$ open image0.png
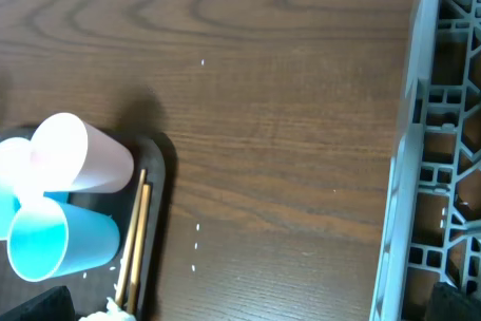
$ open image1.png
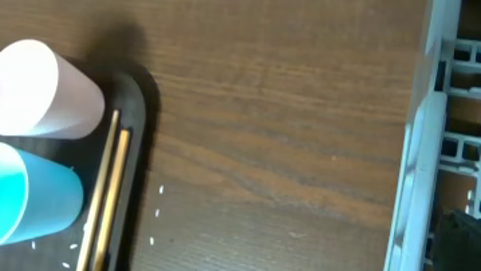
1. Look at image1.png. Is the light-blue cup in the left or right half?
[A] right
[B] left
[B] left
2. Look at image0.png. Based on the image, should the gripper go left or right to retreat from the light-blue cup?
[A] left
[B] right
[B] right
